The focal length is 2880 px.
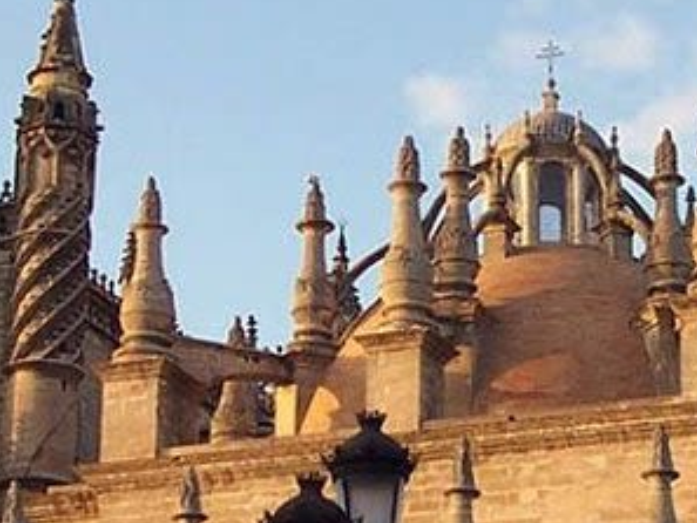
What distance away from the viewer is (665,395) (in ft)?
93.3

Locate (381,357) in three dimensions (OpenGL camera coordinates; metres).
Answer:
(0.33, -0.96, -28.69)

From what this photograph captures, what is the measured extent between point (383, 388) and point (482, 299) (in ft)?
7.82

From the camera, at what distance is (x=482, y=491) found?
27844 mm

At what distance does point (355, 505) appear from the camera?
47.4 ft

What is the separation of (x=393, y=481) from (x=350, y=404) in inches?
608

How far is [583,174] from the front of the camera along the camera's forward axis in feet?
116

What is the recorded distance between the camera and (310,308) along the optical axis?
3159 centimetres

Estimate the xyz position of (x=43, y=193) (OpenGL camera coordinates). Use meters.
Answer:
(-4.06, 0.91, -38.81)

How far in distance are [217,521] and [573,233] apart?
789 centimetres

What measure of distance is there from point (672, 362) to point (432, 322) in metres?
2.44

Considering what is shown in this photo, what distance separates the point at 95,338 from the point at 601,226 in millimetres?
8512

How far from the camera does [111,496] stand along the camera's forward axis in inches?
1165

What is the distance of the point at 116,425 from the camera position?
30179mm

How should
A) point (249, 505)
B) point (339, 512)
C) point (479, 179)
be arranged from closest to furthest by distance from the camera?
point (339, 512) < point (249, 505) < point (479, 179)

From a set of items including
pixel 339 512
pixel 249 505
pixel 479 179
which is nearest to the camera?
pixel 339 512

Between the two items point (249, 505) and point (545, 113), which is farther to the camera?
point (545, 113)

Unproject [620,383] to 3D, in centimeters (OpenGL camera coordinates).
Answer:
(275, -124, -2911)

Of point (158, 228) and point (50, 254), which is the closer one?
point (158, 228)

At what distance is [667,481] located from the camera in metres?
24.2

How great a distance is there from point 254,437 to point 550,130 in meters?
7.02

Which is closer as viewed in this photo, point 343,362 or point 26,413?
point 343,362

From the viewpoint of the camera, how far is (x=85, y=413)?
1504 inches
